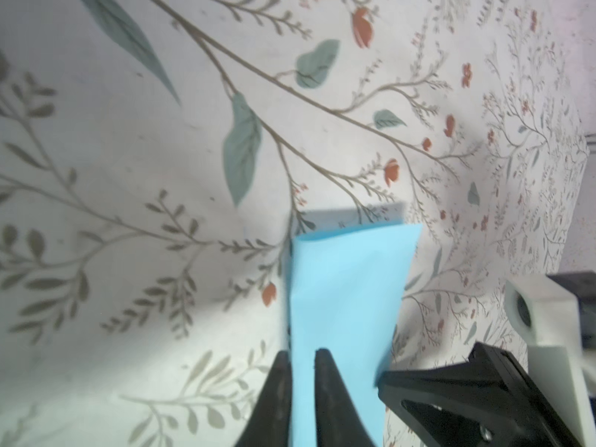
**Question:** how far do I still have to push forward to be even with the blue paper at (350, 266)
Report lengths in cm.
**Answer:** 5.6 cm.

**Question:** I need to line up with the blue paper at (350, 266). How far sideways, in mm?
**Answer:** Right by 27 mm.

